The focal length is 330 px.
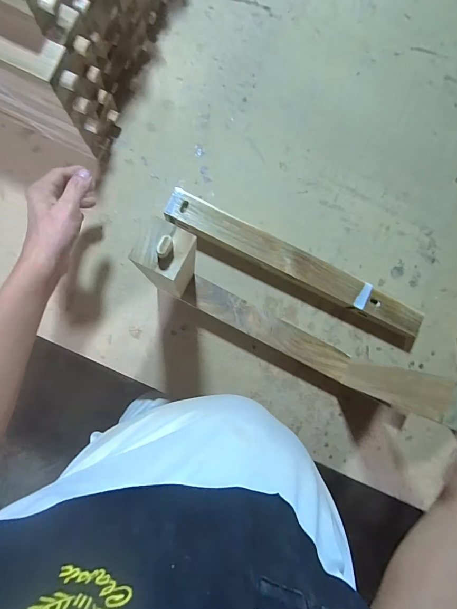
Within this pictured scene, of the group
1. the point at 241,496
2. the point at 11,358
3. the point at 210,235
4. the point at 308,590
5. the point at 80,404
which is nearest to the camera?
the point at 308,590

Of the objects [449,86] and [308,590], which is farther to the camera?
[449,86]

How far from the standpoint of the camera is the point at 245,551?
8.65 inches

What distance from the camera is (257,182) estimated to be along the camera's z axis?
1.892 ft

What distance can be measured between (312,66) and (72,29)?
1.361 feet

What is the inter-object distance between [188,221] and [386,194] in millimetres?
371

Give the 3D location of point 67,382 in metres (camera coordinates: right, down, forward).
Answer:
(-0.642, 0.313, 1.332)

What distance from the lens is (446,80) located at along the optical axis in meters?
0.642

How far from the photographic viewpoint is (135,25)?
0.510 meters

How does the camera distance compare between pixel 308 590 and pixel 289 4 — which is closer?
pixel 308 590

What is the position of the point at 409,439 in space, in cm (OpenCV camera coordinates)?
(31.5, 23.5, 58.1)

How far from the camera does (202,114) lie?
1.878 ft

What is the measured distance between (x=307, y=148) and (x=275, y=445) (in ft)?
1.617

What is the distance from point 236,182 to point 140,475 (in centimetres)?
47.8

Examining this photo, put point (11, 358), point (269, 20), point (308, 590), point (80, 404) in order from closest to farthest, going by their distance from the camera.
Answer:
point (308, 590) → point (11, 358) → point (269, 20) → point (80, 404)

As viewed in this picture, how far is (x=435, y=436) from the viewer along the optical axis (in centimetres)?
58.5

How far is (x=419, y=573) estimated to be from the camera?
1.262 feet

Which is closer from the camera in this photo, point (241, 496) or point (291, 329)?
point (241, 496)

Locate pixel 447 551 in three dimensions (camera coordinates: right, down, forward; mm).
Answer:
(260, 293, 395)

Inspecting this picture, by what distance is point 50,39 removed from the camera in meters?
0.378

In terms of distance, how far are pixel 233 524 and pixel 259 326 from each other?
1.019ft

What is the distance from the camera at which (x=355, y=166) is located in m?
0.605

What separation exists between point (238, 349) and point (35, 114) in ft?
1.484
